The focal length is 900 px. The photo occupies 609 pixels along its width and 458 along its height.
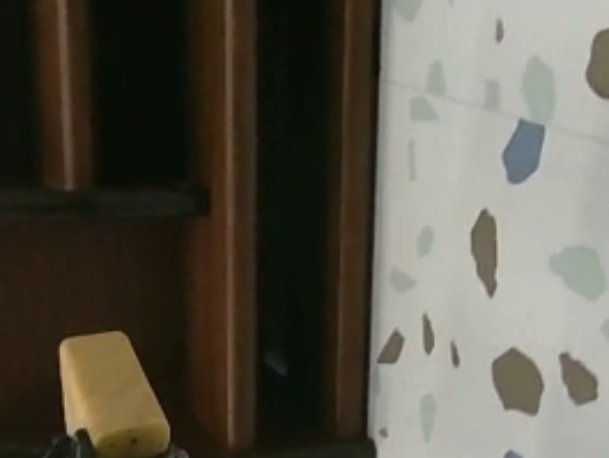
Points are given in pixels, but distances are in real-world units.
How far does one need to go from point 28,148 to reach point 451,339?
161 mm

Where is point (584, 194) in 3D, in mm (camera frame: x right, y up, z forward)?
(52, 6, 181)

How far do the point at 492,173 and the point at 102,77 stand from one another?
12.5cm

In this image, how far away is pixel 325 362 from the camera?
0.905ft

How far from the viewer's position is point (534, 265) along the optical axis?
196mm

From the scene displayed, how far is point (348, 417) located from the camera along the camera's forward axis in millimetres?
271

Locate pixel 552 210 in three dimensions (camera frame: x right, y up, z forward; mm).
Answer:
(49, 3, 190)

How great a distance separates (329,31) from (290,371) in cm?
11.0

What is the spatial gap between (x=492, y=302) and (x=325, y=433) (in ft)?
0.279

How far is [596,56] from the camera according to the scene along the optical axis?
0.177m

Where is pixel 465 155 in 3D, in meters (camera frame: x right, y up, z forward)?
(0.037, 0.017, 0.220)

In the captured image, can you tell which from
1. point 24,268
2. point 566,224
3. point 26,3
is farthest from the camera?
point 26,3

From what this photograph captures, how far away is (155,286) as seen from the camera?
283 mm

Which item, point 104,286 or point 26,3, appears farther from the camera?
point 26,3

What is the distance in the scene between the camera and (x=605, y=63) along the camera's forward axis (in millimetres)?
175

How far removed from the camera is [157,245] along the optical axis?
28.1 cm

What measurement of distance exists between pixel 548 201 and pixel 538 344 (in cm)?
3.0

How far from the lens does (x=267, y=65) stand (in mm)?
271

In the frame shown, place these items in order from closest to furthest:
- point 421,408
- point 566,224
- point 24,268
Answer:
point 566,224 < point 421,408 < point 24,268

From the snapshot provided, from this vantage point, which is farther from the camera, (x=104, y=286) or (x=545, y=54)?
(x=104, y=286)

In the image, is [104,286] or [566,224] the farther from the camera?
[104,286]

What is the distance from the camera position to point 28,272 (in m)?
0.266

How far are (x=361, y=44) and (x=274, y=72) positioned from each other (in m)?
0.030
